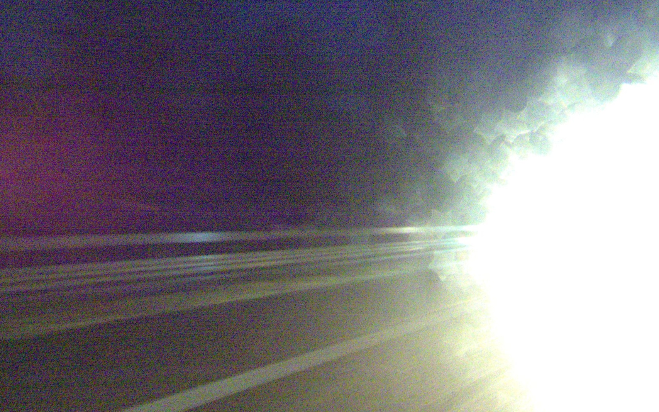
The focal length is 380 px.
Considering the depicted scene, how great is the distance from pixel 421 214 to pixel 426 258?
282 inches

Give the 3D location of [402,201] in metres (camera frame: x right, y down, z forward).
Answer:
(3.34, -0.17, 17.60)

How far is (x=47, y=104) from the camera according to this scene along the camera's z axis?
840 cm

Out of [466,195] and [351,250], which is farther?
[466,195]

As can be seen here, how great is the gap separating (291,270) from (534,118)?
91.5 ft

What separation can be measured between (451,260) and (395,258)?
73.3 inches

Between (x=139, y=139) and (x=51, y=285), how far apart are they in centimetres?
725

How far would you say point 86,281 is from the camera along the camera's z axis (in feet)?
18.2

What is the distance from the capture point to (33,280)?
513 centimetres

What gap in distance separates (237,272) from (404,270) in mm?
4662

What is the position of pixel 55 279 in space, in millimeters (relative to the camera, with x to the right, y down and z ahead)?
(-3886, 1001, 5282)

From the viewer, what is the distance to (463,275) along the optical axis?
9686mm

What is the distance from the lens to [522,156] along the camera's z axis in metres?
30.4

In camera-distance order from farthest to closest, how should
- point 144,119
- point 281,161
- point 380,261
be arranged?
point 281,161 > point 144,119 > point 380,261

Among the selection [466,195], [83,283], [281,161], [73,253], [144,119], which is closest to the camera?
[83,283]

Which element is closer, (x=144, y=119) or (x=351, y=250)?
(x=351, y=250)

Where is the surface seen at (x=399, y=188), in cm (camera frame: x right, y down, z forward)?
(378, -90, 2073)

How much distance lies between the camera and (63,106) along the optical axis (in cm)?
950

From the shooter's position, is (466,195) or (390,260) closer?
(390,260)

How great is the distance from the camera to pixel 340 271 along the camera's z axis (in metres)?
9.27

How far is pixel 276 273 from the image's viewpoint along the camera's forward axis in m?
8.53

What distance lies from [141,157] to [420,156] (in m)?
14.7

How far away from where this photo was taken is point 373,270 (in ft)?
31.1
